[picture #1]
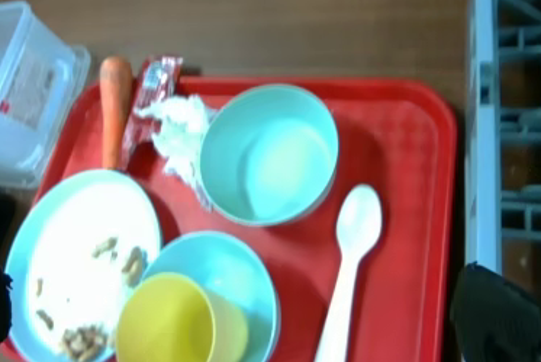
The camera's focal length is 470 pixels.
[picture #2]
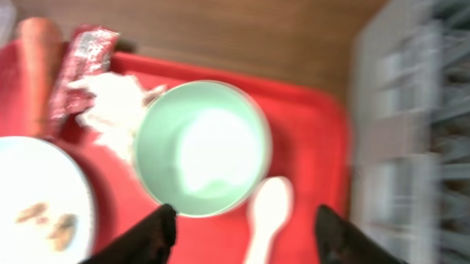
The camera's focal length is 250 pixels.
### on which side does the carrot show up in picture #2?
left

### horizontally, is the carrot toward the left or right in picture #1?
left

